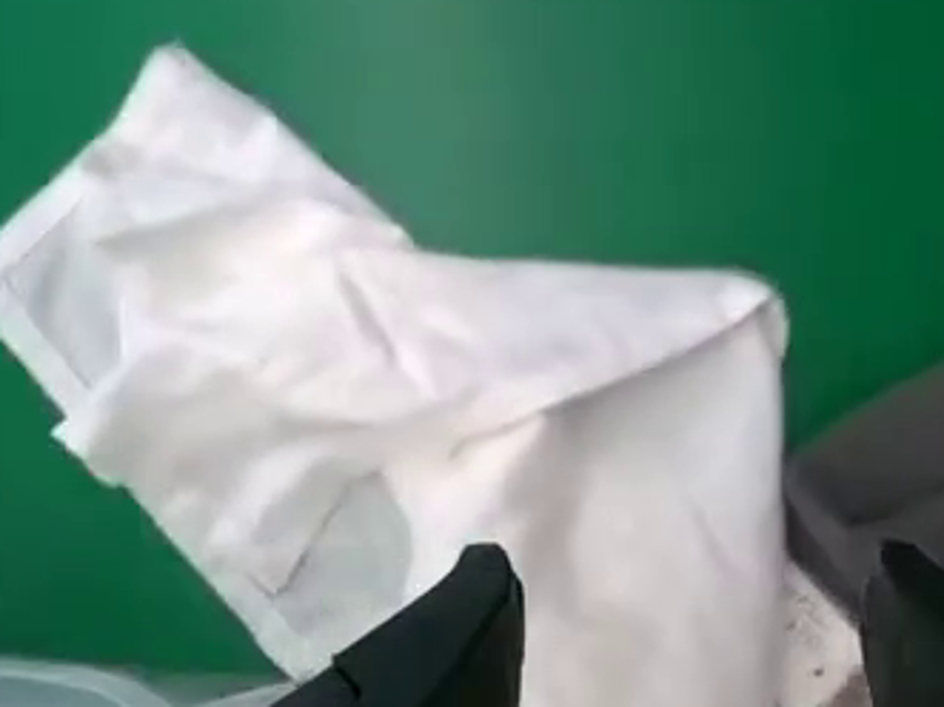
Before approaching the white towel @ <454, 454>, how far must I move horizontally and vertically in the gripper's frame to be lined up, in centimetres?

6.1 cm left / 5.7 cm down

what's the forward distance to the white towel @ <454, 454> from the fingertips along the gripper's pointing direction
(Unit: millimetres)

around 192 mm

